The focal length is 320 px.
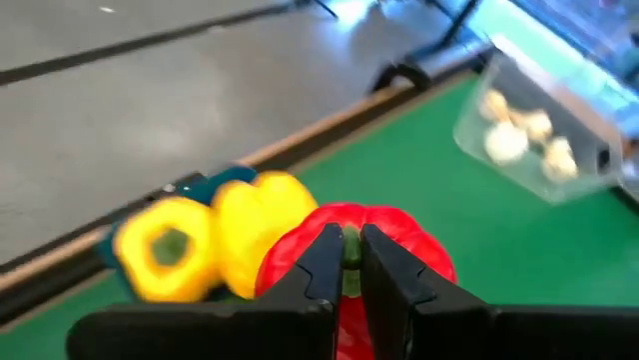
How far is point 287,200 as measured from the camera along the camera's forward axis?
8.14 inches

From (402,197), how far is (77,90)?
1435 millimetres

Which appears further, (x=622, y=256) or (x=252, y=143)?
(x=252, y=143)

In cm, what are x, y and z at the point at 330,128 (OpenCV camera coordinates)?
(1.1, -6.8, 40.2)

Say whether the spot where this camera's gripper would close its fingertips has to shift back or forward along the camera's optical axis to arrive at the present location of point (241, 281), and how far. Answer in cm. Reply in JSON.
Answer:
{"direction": "forward", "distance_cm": 8.1}

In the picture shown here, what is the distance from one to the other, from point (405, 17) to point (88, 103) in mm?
1939

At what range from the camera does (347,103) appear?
1.625 m

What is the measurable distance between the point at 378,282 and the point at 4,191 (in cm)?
139.4

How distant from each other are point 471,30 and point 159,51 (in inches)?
77.33

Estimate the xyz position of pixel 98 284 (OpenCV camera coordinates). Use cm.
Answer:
(-18.7, 8.4, 26.7)

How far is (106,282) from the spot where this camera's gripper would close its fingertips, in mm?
258

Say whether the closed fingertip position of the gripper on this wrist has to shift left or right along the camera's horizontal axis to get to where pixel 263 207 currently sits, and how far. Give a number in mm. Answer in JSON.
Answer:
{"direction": "left", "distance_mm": 48}

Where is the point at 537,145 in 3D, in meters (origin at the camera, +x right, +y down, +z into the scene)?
(0.312, -0.055, 0.463)

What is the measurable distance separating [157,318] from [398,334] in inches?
1.89

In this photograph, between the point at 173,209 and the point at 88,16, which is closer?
the point at 173,209

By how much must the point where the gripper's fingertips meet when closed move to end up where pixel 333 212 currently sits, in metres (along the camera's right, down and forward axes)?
(-0.005, -0.008, 0.018)

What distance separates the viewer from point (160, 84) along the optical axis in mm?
1386

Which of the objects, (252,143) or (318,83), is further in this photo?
(318,83)

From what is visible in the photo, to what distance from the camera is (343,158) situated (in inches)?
15.64

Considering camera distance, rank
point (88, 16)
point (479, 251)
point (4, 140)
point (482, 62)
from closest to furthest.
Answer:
point (479, 251)
point (482, 62)
point (4, 140)
point (88, 16)

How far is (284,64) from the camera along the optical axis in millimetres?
1650

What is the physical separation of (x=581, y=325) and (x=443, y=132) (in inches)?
18.38

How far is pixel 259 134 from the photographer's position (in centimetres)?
139.1

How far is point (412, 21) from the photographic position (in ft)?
7.183

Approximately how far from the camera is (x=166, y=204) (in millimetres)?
236

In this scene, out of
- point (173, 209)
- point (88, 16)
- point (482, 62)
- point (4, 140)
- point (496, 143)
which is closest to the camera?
point (173, 209)

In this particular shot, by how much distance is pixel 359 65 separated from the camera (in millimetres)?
1801
